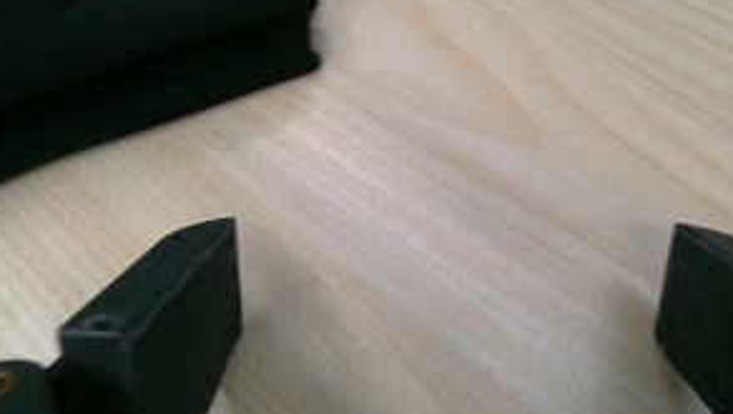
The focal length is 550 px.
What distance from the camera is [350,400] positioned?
98 millimetres

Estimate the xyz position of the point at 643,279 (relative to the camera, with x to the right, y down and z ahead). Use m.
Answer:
(0.055, 0.015, 0.106)

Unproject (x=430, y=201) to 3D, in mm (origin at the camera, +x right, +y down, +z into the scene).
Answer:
(14, -1, 116)

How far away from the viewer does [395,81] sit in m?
0.132

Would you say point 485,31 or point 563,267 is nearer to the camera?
point 563,267

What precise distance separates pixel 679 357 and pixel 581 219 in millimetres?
35

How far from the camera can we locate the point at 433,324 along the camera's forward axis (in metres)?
0.103

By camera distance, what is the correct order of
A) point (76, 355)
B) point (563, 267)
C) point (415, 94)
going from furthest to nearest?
point (415, 94) > point (563, 267) > point (76, 355)

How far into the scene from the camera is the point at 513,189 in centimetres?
11.7

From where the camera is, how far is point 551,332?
0.333 feet

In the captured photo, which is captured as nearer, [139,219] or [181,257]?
[181,257]

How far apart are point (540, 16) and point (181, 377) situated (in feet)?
0.400

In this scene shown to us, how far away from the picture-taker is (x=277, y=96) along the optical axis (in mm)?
132

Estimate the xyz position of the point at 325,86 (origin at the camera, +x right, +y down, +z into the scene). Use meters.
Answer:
(-0.010, -0.029, 0.132)

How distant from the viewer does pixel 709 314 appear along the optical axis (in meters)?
0.074

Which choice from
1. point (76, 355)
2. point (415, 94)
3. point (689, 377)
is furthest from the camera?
point (415, 94)

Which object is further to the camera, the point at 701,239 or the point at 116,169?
the point at 116,169

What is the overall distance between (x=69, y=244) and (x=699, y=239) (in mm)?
116

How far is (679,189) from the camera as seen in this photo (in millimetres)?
115

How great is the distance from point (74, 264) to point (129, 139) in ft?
0.102

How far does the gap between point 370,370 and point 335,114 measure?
2.34 inches

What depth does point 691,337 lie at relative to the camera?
3.08 inches

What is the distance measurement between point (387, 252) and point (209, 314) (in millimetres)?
43
